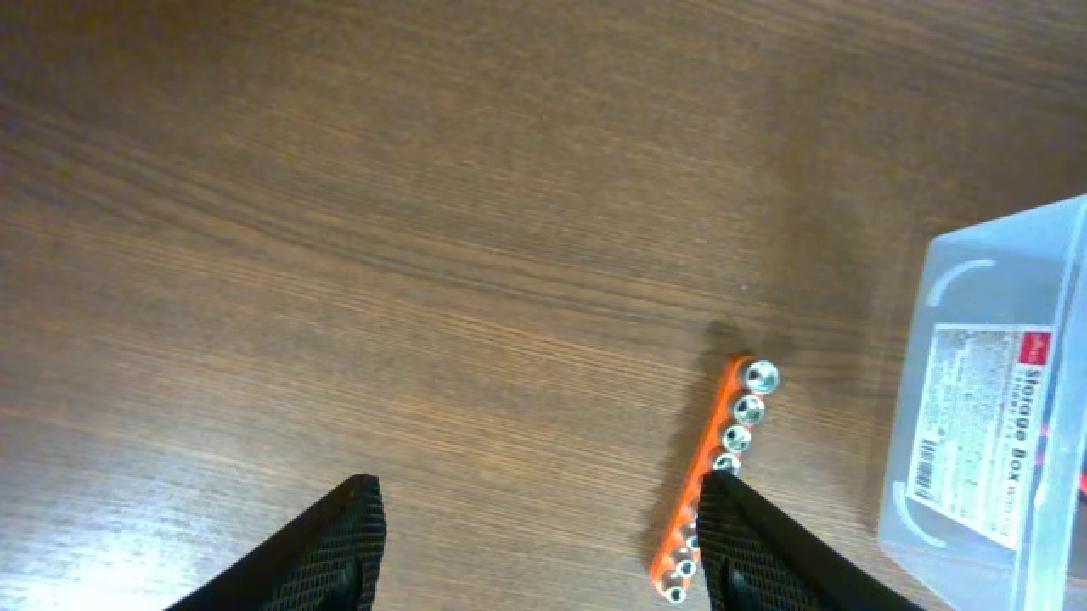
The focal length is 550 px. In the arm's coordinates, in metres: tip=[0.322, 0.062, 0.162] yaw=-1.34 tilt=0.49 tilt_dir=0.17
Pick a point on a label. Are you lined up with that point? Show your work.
Label: at (987, 375)
Spot straight below the gripper: (530, 388)
Error right in the picture ≈ 0.174 m
Error up in the picture ≈ 0.014 m
Picture right, in the arm's axes = (cos(yaw), sin(yaw)) = (cos(-1.34), sin(-1.34)) = (0.229, -0.973)
Picture up, in the arm's axes = (-sin(yaw), cos(yaw)) = (0.973, 0.229)
Move = error right × picture right + error up × picture up = 0.174 × (0.229, -0.973) + 0.014 × (0.973, 0.229) = (0.053, -0.166) m
Goal = tip + move = (0.322, 0.062) + (0.053, -0.166) = (0.375, -0.104) m
Length of the move = √(0.053² + (-0.166)²) = 0.174 m
Lined up (within 0.02 m)? 0.174 ≥ 0.02, so no
